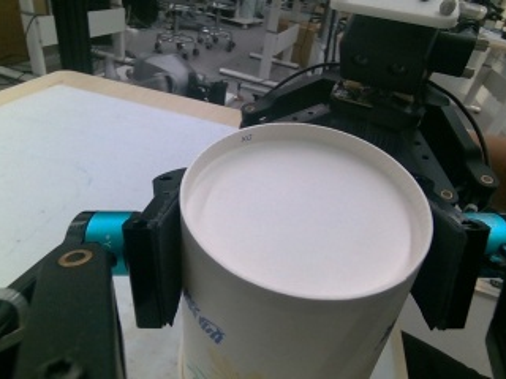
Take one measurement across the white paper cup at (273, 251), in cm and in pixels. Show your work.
Real span ≈ 5.2 cm
Edges: (184, 251), (426, 251)
Span in pixels = 426 - 184 = 242 px
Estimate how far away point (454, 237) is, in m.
0.077
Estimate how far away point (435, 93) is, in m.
0.183
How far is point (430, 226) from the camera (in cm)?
7.4
